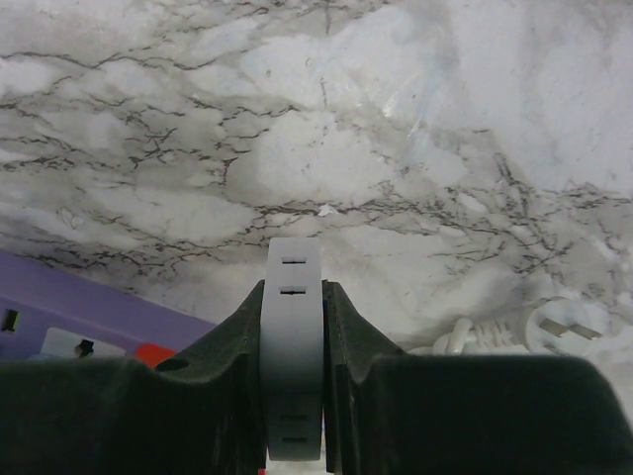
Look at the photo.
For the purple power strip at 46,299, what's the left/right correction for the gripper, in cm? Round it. 11 to the left
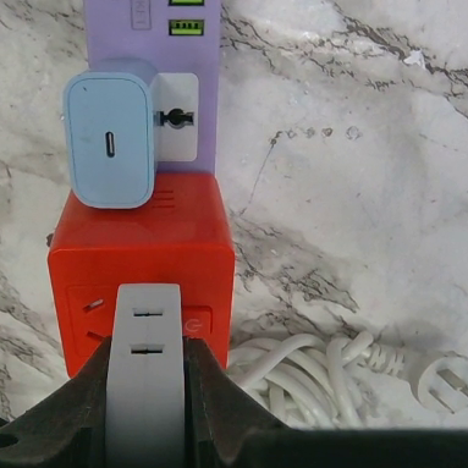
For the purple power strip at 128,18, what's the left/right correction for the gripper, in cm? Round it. 1 to the left
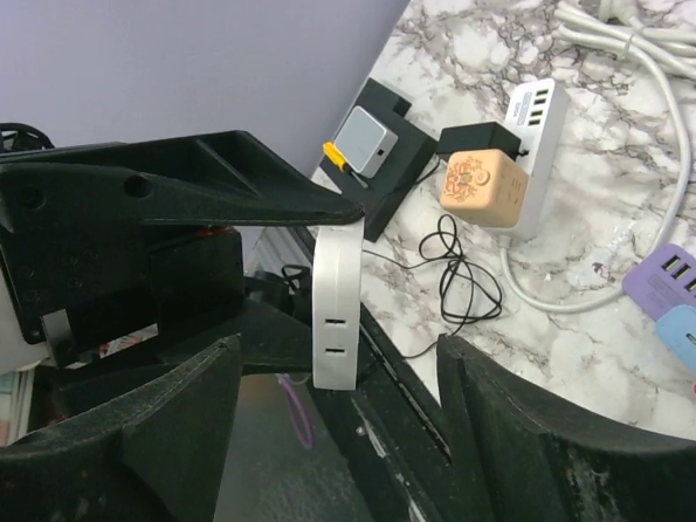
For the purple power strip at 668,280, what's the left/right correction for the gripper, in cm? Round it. 23 to the right
